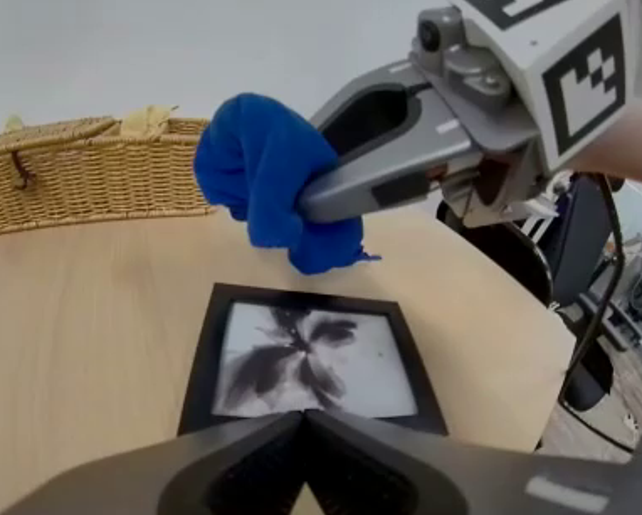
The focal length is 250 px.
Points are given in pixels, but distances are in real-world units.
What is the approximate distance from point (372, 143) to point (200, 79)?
0.811 m

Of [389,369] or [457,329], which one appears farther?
[457,329]

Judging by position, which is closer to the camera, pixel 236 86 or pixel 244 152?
pixel 244 152

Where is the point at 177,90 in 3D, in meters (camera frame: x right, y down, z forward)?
(-0.412, -0.518, 0.634)

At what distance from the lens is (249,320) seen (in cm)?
16.1

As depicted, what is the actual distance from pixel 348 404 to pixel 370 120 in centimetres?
17.4

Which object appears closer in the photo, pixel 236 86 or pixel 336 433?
pixel 336 433

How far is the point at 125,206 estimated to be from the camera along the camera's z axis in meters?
0.228

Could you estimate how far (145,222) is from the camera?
9.35 inches

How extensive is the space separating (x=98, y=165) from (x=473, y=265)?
0.487 metres

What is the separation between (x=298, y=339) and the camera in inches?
6.26

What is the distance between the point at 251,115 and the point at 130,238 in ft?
0.645

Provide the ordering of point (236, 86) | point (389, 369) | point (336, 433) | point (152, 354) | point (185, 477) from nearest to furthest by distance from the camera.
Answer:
point (185, 477) → point (336, 433) → point (152, 354) → point (389, 369) → point (236, 86)

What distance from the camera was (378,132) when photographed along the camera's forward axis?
164mm

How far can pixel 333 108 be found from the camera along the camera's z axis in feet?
0.510

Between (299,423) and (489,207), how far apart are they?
0.147 metres

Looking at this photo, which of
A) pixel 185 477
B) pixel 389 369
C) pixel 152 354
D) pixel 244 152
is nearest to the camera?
pixel 185 477

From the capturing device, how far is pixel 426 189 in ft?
0.411

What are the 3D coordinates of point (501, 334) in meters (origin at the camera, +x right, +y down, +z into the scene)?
(0.202, 0.079, 0.245)

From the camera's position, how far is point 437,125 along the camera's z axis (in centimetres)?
11.3

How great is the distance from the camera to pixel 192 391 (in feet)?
0.362

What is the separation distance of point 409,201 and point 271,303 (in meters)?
0.113

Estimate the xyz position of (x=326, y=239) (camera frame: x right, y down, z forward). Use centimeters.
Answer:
(0.4, -1.1, 15.4)
